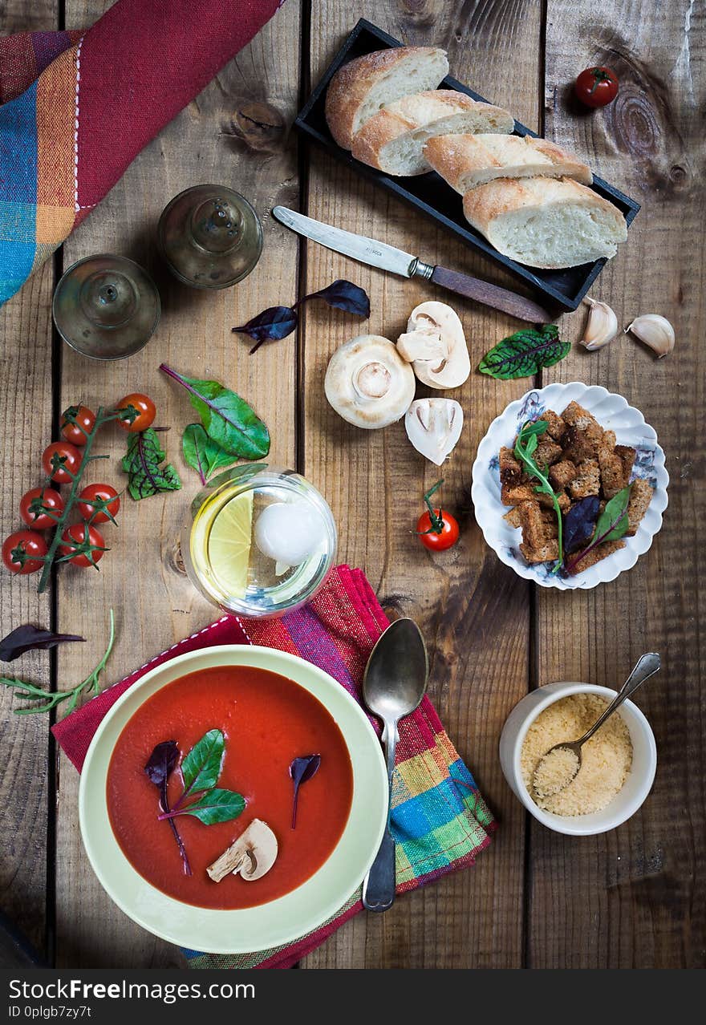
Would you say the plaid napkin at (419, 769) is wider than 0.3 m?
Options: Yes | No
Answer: No
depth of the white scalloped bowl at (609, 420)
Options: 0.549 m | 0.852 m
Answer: 0.852 m
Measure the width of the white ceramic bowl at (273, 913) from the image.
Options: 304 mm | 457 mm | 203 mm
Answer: 203 mm
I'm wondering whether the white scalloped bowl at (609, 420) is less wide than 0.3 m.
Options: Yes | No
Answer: Yes
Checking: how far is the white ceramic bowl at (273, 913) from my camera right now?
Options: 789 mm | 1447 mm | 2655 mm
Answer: 789 mm
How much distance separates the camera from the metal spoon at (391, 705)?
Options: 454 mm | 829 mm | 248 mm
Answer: 829 mm
